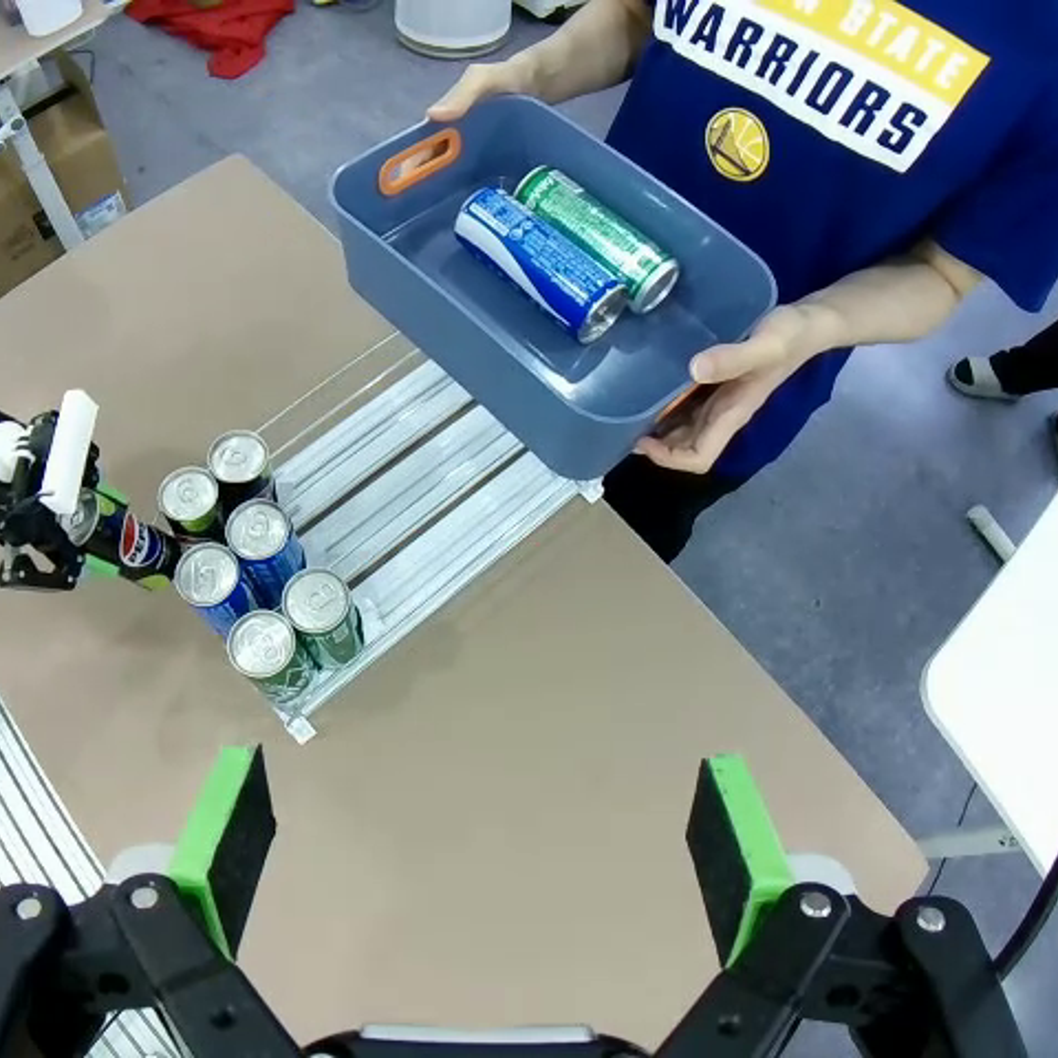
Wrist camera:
To pick up the green can seen at (320, 607), how wide is it across? Use a full sentence.
Answer: The green can seen at (320, 607) has a width of 4.6 cm.
